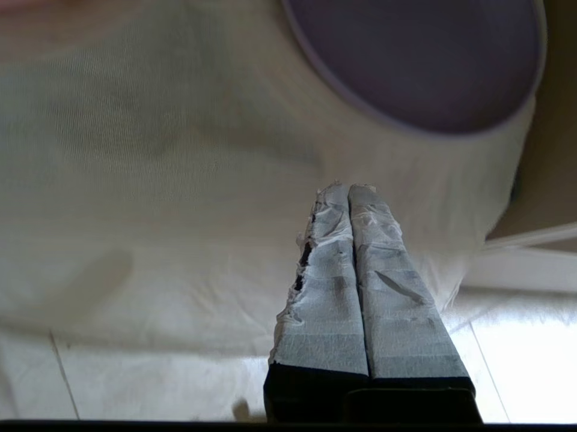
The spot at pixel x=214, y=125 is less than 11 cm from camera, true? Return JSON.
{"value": false}
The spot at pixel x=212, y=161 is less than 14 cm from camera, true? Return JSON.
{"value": false}
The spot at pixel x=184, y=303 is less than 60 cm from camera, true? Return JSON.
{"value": true}
